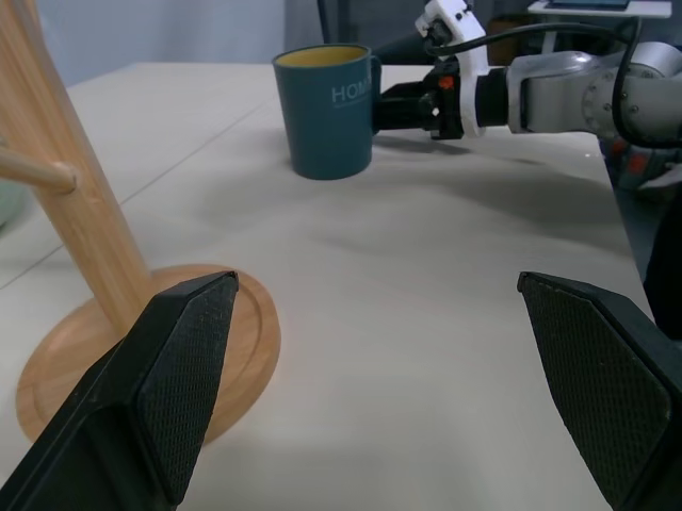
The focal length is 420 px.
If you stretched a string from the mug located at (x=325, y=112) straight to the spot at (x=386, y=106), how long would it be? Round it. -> approx. 0.07 meters
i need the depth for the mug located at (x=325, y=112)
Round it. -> approx. 0.33 meters
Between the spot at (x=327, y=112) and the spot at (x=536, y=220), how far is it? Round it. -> approx. 0.18 meters
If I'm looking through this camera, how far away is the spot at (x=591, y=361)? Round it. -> approx. 0.07 meters
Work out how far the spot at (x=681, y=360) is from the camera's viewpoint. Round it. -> approx. 0.06 meters
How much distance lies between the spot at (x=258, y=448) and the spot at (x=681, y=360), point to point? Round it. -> approx. 0.16 meters
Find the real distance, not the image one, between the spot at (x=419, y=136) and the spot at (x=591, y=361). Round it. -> approx. 0.38 meters
